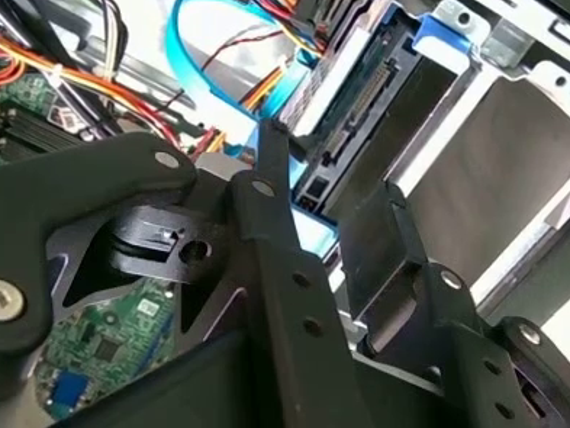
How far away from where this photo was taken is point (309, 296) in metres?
0.089

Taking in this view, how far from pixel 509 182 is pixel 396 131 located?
0.284 feet

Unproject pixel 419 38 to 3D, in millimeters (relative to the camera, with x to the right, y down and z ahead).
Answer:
(38, -49, 162)

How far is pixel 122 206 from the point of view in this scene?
0.098 metres

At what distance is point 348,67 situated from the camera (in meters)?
0.182

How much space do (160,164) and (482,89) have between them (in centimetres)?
11.2

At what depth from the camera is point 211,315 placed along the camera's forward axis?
102mm

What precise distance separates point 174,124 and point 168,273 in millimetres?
243

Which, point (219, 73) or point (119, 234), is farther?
point (219, 73)

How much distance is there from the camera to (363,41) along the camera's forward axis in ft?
0.582

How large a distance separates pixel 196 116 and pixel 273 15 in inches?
5.80

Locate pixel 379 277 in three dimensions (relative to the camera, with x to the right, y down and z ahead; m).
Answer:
(0.021, 0.015, 0.131)

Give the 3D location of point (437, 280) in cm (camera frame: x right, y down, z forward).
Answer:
(3.1, 1.4, 11.9)

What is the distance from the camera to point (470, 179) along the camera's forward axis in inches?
11.25

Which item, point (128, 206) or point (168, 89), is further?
point (168, 89)

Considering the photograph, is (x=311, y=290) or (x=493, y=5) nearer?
(x=311, y=290)

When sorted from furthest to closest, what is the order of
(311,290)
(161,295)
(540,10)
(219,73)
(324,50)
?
(161,295), (219,73), (324,50), (540,10), (311,290)

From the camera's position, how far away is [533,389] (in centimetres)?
11.0

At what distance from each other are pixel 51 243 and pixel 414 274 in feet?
0.246

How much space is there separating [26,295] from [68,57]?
0.646 feet

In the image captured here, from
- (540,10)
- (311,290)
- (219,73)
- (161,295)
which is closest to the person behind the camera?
(311,290)

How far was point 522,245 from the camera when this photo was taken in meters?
0.188

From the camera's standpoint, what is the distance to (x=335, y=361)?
7.8cm
